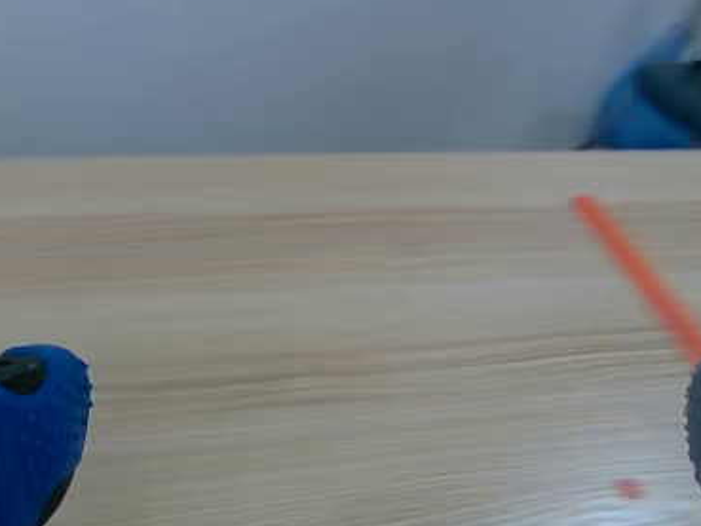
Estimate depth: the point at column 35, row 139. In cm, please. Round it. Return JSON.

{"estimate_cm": 71}

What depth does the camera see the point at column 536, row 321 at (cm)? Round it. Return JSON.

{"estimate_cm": 40}

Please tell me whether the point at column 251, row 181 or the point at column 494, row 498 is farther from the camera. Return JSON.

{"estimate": "point at column 251, row 181"}

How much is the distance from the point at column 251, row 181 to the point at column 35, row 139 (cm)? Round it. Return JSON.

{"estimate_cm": 33}

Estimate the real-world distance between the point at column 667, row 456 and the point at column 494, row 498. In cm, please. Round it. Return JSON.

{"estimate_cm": 9}

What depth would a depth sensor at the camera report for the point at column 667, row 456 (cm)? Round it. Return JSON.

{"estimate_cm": 33}

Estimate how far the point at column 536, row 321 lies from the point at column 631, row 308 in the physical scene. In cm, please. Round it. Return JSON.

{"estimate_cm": 6}

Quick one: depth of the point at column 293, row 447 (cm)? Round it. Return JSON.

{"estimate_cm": 31}

